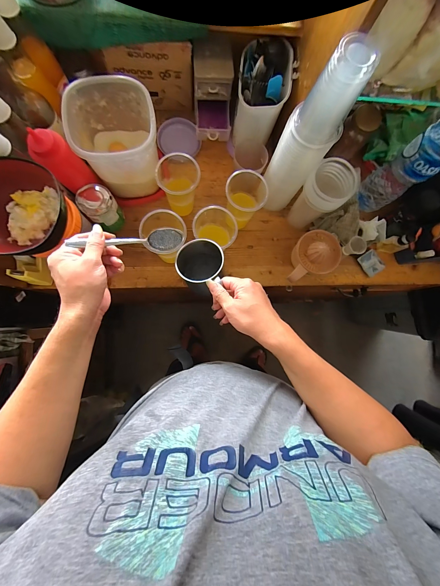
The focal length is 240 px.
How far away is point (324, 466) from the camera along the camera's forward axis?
21.2 cm

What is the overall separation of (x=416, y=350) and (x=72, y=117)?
1.995 m

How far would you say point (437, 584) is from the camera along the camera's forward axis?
0.486 feet

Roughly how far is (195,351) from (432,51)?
131.7 centimetres

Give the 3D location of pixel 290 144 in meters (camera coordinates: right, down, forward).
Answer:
(0.134, -0.282, 0.464)

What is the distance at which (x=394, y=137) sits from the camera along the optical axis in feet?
2.027

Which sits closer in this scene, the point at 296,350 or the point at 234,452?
the point at 234,452

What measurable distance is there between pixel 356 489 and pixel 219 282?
11.69 inches

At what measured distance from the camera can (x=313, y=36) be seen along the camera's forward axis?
45.6 cm

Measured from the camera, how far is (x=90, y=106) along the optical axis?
511mm

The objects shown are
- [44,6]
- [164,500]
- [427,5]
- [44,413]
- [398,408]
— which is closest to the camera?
[164,500]

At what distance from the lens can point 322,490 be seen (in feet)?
0.627

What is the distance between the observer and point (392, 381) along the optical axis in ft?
5.006

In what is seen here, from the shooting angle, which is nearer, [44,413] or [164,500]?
[164,500]

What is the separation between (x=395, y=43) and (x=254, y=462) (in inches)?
23.59

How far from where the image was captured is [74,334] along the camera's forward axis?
0.312 metres

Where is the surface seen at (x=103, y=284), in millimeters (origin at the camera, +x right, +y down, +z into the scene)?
(-159, -12, 332)

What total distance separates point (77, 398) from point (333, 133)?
1.912 ft

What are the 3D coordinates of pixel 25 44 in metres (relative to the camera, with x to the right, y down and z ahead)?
(-0.357, -0.458, 0.450)

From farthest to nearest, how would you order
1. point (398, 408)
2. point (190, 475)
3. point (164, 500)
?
point (398, 408)
point (190, 475)
point (164, 500)

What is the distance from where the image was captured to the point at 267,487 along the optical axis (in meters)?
0.202

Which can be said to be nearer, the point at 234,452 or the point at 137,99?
the point at 234,452

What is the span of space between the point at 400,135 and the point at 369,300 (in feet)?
2.707
